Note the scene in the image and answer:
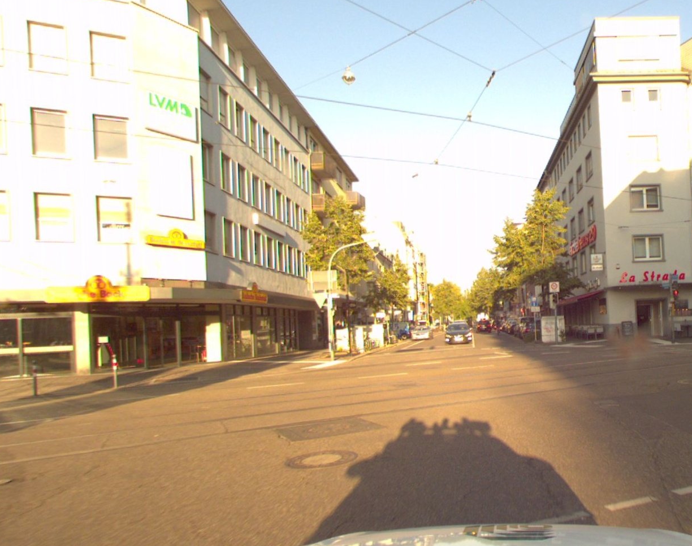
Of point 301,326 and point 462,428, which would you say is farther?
point 301,326

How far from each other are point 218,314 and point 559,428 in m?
22.1

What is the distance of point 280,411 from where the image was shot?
1020 centimetres

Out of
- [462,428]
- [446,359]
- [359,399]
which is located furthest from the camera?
[446,359]

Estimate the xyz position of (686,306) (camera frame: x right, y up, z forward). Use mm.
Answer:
(20517, -1840, 29270)

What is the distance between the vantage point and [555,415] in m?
7.41

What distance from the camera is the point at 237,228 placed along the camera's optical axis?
2961 cm

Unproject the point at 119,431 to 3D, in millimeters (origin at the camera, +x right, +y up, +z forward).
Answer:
(-3266, -2430, 9545)

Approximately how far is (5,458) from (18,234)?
56.9 ft

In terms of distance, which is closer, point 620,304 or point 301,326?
point 620,304

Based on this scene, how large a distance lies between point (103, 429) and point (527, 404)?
6614 millimetres

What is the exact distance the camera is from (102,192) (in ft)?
79.2

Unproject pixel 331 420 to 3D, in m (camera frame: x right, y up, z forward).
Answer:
(-0.15, -2.23, 8.59)

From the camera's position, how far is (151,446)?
793 centimetres

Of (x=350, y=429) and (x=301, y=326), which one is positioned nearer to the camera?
(x=350, y=429)

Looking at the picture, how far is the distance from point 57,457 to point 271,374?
1268 cm

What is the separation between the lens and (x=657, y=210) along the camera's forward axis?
3009cm

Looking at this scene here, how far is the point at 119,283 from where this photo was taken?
2386 cm

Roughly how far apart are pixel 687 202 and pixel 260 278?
999 inches

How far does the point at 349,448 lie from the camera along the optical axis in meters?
6.61

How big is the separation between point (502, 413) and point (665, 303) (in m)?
27.5

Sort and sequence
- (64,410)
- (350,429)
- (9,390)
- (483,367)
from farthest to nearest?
(9,390) → (483,367) → (64,410) → (350,429)

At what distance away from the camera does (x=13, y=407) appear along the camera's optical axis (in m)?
14.6
